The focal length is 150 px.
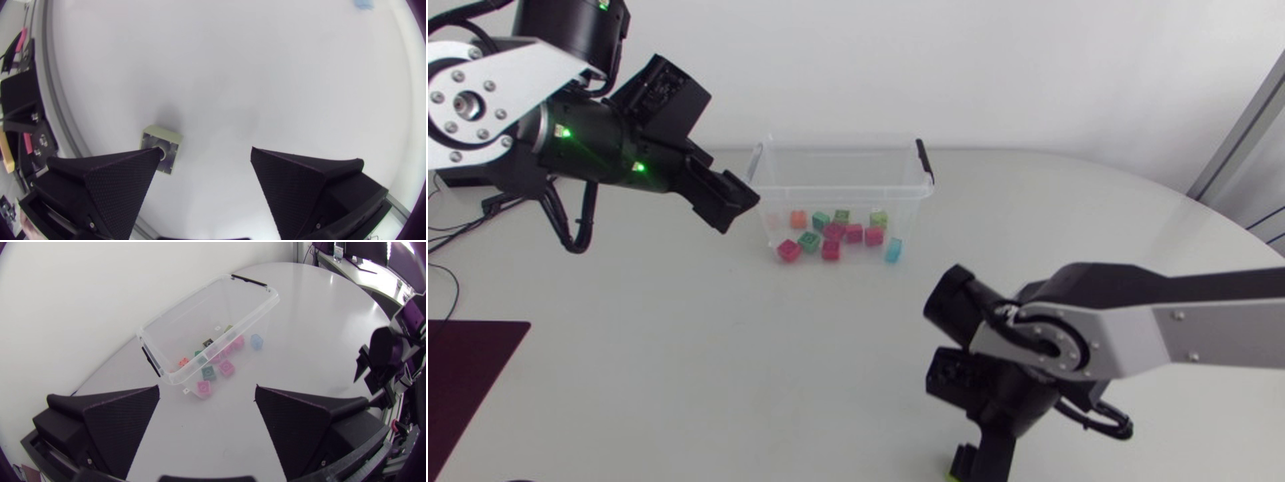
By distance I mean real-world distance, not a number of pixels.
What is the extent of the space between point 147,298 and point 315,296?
27.99 inches

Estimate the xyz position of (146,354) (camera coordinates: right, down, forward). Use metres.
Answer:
(-0.117, 0.008, 0.278)

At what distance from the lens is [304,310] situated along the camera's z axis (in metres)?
0.458

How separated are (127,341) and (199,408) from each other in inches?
17.98

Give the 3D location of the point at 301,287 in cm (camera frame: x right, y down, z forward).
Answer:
(43.5, -29.2, 54.7)

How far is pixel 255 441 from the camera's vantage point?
27.2 cm

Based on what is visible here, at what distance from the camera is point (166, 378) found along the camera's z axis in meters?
0.222

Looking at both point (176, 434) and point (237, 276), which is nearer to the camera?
point (176, 434)

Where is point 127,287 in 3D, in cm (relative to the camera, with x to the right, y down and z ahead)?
(-30.6, -24.4, 48.3)

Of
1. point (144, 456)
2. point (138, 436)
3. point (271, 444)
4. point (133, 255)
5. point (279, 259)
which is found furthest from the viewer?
point (279, 259)

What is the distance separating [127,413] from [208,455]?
0.294 m

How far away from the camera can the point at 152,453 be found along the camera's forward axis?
300 mm

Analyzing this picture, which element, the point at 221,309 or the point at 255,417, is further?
the point at 221,309

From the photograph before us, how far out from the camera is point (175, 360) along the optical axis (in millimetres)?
421

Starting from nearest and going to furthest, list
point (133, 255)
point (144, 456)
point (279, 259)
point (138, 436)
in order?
point (138, 436), point (144, 456), point (133, 255), point (279, 259)

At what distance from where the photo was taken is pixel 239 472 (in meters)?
0.236

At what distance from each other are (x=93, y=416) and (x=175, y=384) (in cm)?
17.7

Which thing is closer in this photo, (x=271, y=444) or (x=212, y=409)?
(x=271, y=444)

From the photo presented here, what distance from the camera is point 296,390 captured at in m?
0.311

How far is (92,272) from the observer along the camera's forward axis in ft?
1.190

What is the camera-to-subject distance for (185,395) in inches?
15.11

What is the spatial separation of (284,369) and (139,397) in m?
0.367

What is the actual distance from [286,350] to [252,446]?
0.271m
